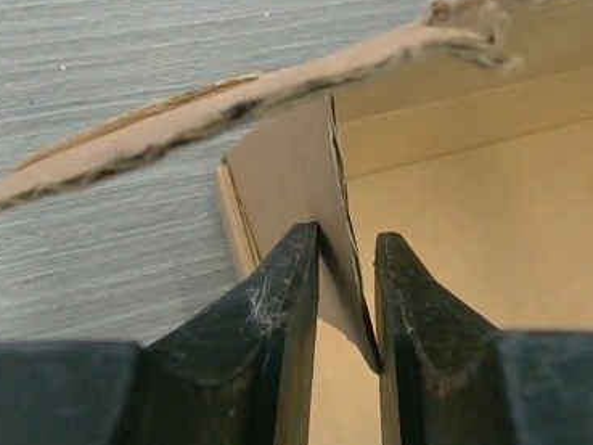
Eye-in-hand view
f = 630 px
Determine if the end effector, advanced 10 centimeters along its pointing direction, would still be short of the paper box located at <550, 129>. yes
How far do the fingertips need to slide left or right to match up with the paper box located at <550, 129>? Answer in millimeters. 121 millimeters to the right
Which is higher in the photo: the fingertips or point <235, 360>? the fingertips
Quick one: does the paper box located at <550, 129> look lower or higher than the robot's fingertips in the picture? higher
